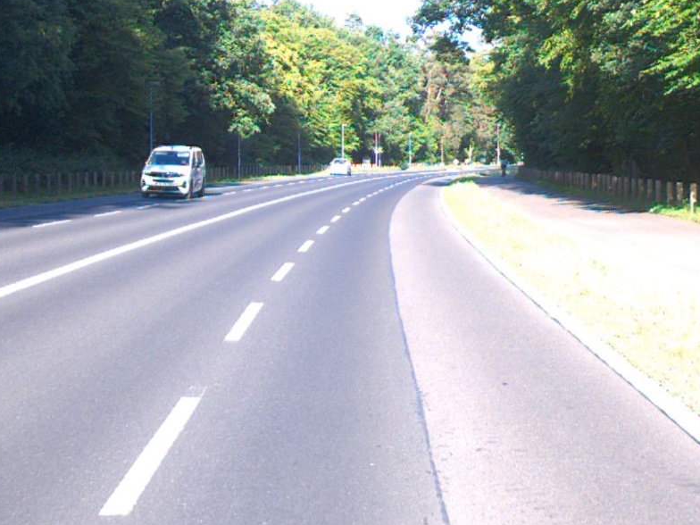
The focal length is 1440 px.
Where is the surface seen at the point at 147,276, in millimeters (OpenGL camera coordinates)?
(-2491, -158, -17866)

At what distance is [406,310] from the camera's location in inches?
572

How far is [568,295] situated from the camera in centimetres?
1626

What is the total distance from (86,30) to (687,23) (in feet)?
141

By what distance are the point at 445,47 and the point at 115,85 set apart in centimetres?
1652

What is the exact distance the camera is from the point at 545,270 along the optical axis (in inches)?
771

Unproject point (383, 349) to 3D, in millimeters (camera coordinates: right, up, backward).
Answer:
(272, -660, -11588)

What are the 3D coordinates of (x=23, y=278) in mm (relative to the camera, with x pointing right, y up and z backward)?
(-3889, -171, -17364)

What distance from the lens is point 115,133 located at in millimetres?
77880

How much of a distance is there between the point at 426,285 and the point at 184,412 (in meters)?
8.83

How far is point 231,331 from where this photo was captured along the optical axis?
40.6ft

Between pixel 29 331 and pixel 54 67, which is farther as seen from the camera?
pixel 54 67

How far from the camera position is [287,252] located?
22721 millimetres

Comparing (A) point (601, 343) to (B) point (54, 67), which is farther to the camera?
(B) point (54, 67)

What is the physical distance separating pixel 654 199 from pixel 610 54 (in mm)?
6766

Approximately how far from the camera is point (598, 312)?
47.9 ft

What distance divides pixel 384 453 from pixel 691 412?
7.46 feet

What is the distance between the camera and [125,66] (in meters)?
72.7

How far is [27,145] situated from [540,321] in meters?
56.3

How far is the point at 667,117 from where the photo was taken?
44.9 metres
